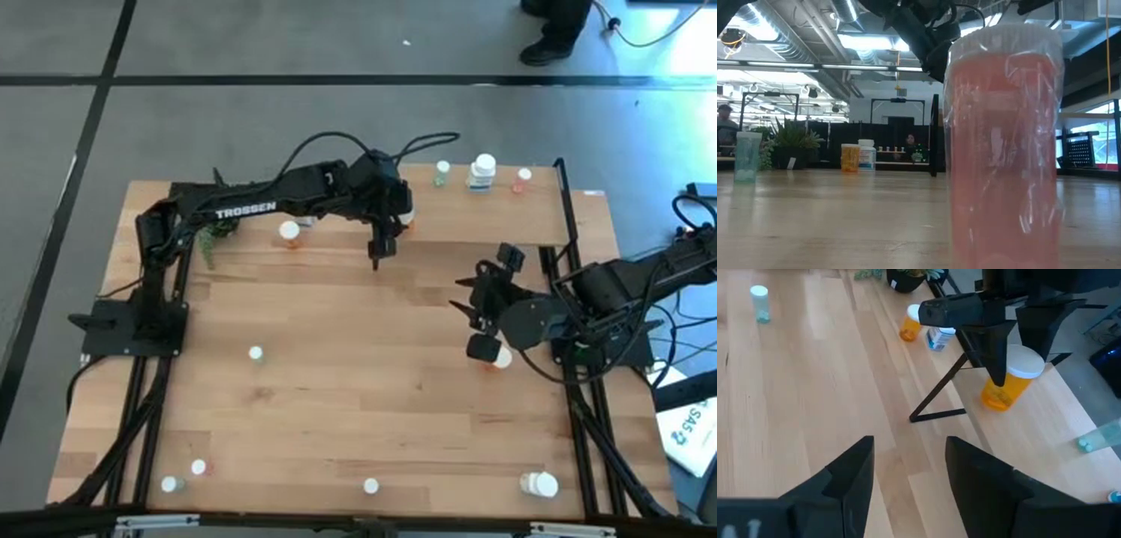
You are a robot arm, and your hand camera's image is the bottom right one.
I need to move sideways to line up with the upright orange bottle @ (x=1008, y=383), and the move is 119 mm right.
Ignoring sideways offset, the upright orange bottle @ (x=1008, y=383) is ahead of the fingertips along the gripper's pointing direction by 159 mm.
